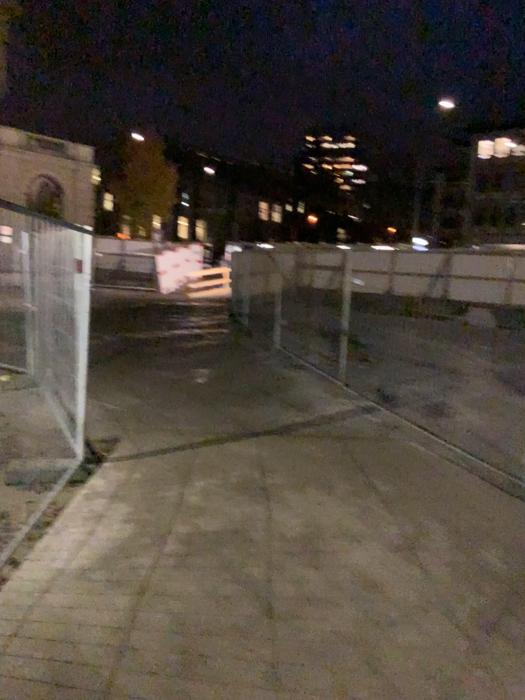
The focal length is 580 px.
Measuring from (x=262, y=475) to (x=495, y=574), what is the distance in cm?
203

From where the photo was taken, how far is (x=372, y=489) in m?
4.49

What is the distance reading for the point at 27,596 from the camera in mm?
2557

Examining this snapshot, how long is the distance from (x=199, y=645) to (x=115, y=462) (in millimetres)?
2596

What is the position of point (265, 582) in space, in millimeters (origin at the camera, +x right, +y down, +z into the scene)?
(19, 1170, 2842)

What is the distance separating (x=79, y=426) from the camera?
410 centimetres

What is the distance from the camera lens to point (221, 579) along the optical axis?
2838 millimetres

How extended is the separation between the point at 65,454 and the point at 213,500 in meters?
1.08

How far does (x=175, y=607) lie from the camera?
2.56 metres

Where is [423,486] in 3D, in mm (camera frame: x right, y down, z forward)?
(1298, 1154, 4660)

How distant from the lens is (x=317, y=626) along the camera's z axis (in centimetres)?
249

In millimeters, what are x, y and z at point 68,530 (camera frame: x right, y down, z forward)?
(-1085, 1057, 3277)

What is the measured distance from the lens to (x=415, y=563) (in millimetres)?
3152

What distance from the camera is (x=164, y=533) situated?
334 centimetres

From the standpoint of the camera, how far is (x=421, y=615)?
2.62m
